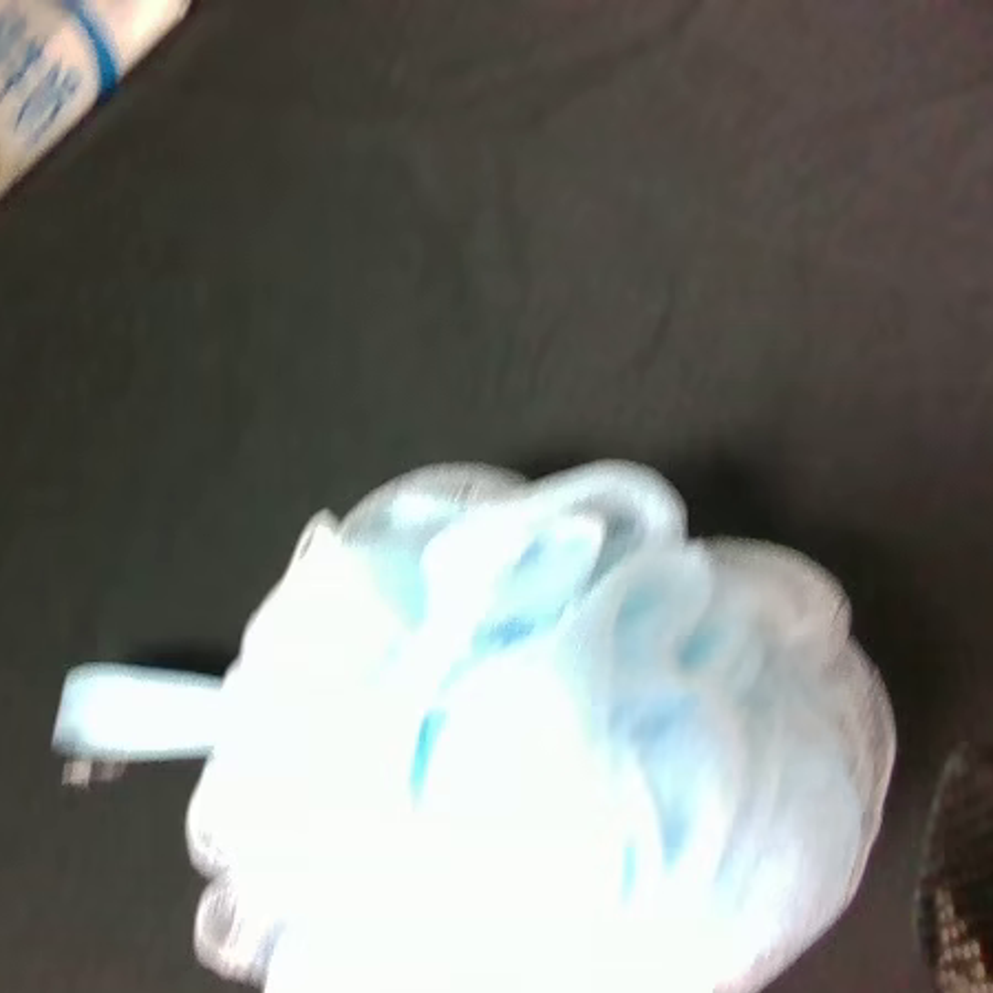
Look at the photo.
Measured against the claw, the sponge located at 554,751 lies right.
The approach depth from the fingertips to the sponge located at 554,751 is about 11.2 centimetres.
